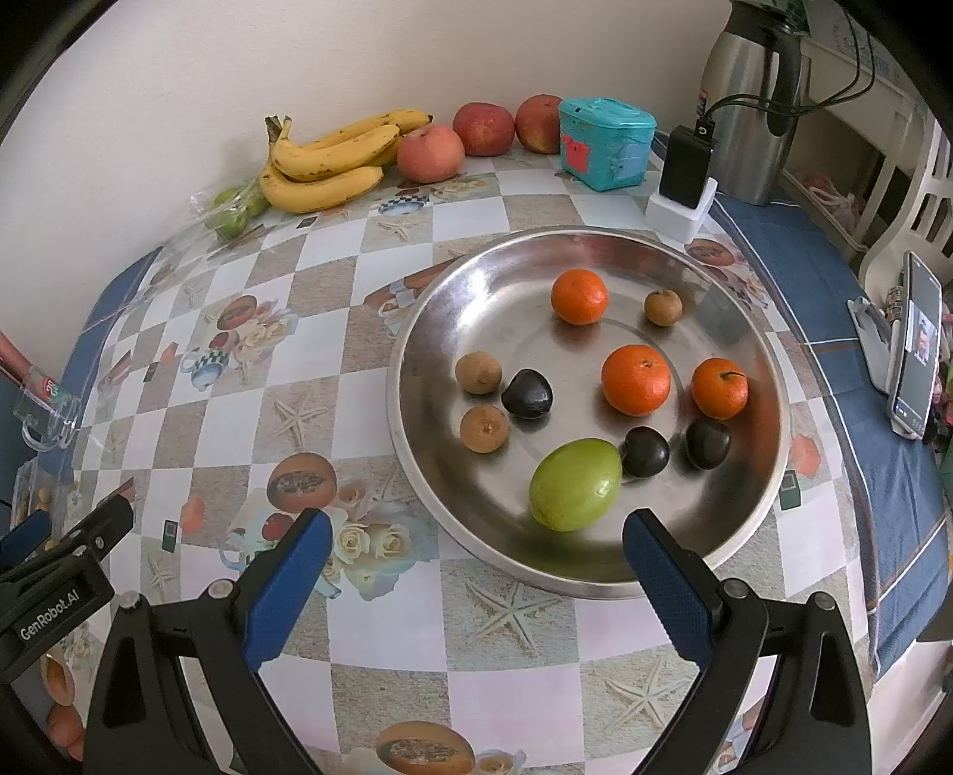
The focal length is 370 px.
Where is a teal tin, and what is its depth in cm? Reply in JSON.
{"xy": [605, 142], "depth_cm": 25.1}
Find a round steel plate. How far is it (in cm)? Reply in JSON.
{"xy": [452, 310], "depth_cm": 22.7}
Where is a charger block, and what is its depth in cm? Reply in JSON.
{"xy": [684, 173], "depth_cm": 21.7}
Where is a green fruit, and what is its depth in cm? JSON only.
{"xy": [576, 484], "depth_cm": 15.4}
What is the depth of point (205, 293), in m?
0.32
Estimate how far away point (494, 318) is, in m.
0.24
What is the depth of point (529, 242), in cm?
23.2
